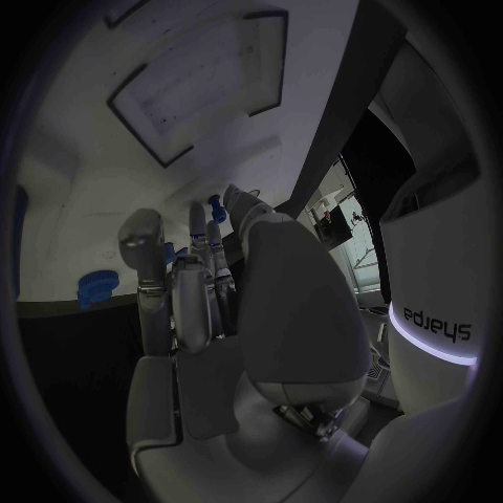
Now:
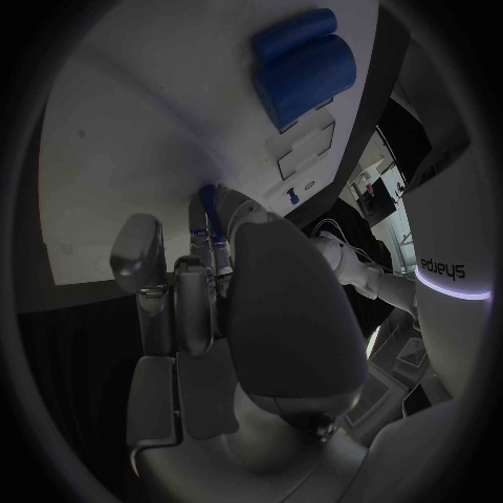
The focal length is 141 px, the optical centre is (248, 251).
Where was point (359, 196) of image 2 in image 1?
[317, 222]
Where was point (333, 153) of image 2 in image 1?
[292, 147]
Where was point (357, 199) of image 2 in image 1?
[315, 224]
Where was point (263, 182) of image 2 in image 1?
[146, 177]
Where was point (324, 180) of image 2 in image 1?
[276, 194]
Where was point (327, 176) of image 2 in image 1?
[281, 188]
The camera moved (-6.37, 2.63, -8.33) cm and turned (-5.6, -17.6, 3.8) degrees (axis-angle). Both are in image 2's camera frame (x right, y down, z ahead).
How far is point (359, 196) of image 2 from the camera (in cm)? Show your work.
In image 1: (317, 222)
Lens distortion: too large to triangulate
Estimated depth: about 128.0 cm
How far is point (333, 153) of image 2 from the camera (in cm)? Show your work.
In image 1: (292, 147)
Lens distortion: too large to triangulate
Estimated depth: about 18.0 cm
